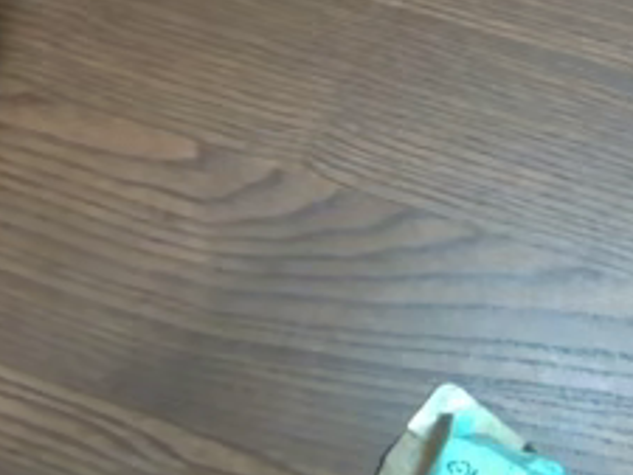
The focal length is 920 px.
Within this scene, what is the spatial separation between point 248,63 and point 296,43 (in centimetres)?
2.4

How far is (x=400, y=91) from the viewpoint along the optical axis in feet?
1.385

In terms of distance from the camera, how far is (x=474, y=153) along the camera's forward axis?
41.5cm

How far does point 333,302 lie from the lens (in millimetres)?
404

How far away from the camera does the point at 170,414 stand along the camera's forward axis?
0.397m

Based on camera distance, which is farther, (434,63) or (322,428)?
(434,63)

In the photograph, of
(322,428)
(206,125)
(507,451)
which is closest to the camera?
(507,451)

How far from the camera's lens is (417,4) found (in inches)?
16.94

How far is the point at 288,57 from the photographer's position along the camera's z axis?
0.428 meters

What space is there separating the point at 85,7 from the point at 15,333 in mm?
157

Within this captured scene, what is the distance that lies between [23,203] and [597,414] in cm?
27.2

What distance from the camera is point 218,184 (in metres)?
0.417

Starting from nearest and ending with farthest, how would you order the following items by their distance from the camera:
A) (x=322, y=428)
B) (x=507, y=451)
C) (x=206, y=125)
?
(x=507, y=451) < (x=322, y=428) < (x=206, y=125)

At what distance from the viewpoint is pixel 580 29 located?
0.424 metres

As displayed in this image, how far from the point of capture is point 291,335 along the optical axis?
40.2 cm

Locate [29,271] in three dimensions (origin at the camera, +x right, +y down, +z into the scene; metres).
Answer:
(-0.130, 0.015, 0.413)

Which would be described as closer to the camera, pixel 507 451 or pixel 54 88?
pixel 507 451

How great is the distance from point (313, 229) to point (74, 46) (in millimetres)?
144

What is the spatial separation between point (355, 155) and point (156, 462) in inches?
6.38

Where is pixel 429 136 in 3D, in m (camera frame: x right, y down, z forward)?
(0.051, -0.046, 0.417)

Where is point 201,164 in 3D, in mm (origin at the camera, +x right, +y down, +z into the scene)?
(-53, -33, 419)

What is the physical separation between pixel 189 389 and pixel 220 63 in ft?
0.495

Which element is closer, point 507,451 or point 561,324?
point 507,451
